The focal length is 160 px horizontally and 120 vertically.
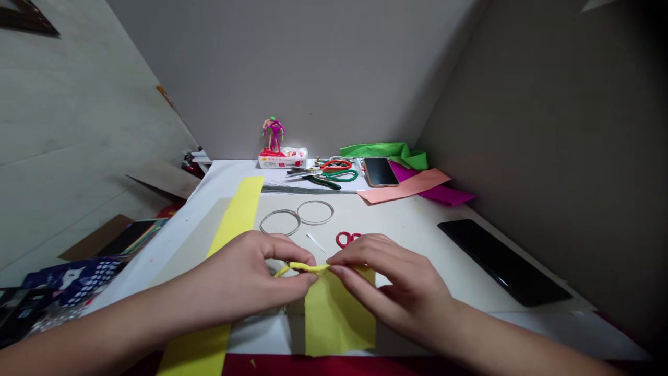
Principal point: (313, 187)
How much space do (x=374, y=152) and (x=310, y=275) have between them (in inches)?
22.35

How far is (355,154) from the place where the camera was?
0.604 meters

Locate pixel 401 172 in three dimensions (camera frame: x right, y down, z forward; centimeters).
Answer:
(26.5, -6.2, 49.2)

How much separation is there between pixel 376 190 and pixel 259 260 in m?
0.376

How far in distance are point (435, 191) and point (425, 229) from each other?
0.156 metres

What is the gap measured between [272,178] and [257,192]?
0.312 feet

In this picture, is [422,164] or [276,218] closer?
[276,218]

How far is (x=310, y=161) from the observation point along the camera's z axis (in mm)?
623

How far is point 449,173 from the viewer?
440mm

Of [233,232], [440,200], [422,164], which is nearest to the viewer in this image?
[233,232]

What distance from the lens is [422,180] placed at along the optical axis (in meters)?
0.449

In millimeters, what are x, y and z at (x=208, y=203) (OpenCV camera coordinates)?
(-266, 51, 408)

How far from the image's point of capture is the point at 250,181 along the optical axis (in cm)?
49.6

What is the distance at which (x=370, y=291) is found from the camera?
13.5 cm

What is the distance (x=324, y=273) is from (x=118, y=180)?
5.628ft

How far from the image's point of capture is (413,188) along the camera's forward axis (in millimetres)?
426

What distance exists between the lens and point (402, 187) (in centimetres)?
43.9

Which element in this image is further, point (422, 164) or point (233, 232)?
point (422, 164)

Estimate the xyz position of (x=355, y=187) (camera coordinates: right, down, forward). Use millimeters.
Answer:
(116, -4, 461)

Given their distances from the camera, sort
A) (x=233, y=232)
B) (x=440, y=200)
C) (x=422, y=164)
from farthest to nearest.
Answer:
(x=422, y=164) > (x=440, y=200) > (x=233, y=232)

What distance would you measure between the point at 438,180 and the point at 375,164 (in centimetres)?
38.4

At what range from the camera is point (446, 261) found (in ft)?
0.864
